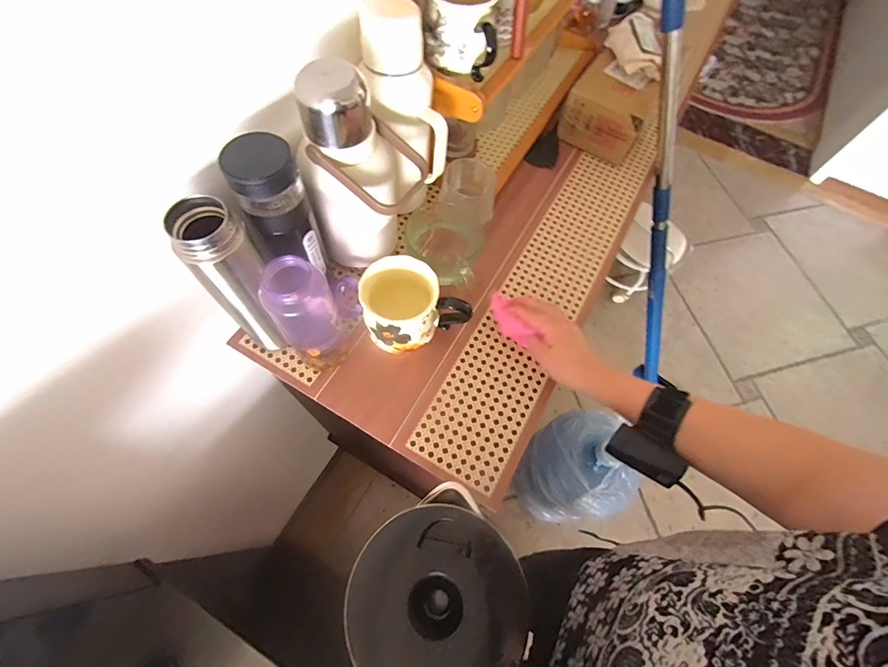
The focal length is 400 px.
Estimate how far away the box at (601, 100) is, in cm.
70.1
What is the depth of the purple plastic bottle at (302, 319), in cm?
44.6
